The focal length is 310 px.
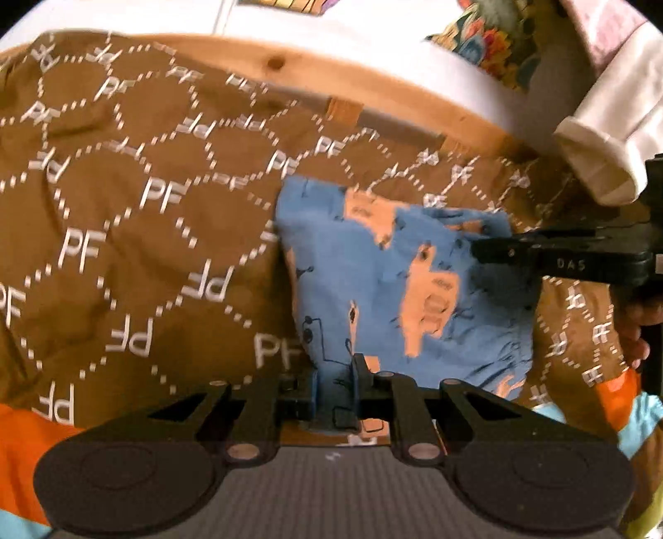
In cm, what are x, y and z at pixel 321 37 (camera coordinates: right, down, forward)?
(-2.0, -36.5, 34.5)

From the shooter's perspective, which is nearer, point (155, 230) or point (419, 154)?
point (155, 230)

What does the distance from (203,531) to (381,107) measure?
0.470 m

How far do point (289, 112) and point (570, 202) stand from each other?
444 mm

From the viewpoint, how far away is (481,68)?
40.1 cm

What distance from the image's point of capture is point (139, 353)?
16.7cm

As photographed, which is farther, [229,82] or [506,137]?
[506,137]

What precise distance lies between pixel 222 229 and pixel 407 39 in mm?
424

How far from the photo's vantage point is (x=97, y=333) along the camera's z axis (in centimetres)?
15.6

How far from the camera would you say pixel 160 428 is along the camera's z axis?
61 millimetres

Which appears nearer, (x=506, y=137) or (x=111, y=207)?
(x=111, y=207)

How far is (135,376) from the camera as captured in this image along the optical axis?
0.515 ft

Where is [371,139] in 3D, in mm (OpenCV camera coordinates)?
(49, -199, 384)

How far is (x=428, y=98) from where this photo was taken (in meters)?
0.383

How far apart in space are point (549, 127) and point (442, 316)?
1.952ft

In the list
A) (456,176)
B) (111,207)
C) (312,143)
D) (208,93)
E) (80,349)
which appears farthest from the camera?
(456,176)

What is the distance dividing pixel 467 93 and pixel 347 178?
31.9 centimetres

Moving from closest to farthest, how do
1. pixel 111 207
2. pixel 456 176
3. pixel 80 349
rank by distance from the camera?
pixel 80 349, pixel 111 207, pixel 456 176

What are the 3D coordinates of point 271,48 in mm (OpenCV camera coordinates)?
(-82, -303, 303)

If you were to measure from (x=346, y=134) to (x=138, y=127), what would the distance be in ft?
0.825

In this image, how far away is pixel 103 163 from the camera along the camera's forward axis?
171 mm

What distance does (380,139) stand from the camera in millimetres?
394

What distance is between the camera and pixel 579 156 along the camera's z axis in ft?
1.077
